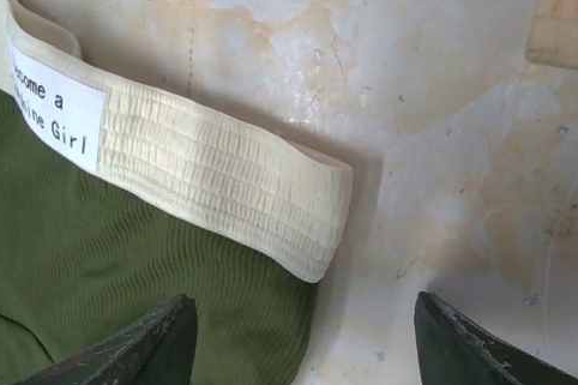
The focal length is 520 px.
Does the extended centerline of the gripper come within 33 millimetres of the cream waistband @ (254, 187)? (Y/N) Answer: Y.
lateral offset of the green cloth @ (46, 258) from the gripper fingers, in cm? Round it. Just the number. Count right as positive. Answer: -11
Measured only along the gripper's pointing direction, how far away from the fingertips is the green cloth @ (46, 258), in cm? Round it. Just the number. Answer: 6
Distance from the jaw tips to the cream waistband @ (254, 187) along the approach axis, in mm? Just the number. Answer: 32
